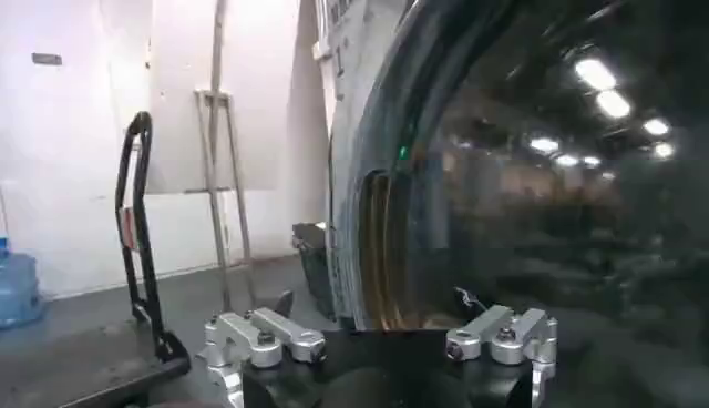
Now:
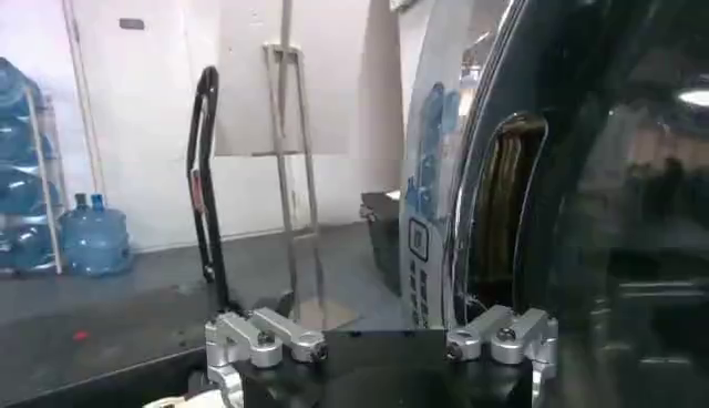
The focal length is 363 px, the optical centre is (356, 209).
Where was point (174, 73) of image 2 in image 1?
[96, 110]
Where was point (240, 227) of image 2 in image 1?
[172, 265]
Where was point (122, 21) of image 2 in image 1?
[35, 56]
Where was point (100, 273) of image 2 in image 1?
[5, 324]
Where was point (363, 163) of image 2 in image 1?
[296, 196]
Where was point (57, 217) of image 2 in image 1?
out of view
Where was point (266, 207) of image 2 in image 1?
[198, 243]
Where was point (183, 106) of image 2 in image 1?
[106, 143]
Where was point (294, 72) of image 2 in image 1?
[224, 115]
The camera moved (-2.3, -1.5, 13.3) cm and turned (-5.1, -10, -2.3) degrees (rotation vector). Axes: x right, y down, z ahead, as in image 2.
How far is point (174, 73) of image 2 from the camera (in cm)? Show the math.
Same point in image 1: (96, 110)
Lens distortion: small
Corrected for the turn = (96, 110) rotated by (5.1, 10, 2.3) degrees = (181, 78)
Shift in x = 181 - 174 = 7 px, too small to triangulate
Depth by eye: about 284.5 cm
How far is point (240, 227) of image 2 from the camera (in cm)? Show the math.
Same point in image 1: (172, 265)
Lens distortion: small
Corrected for the turn = (172, 265) rotated by (5.1, 10, 2.3) degrees = (246, 224)
Shift in x = 246 - 240 = 6 px, too small to triangulate
Depth by eye: about 305.5 cm
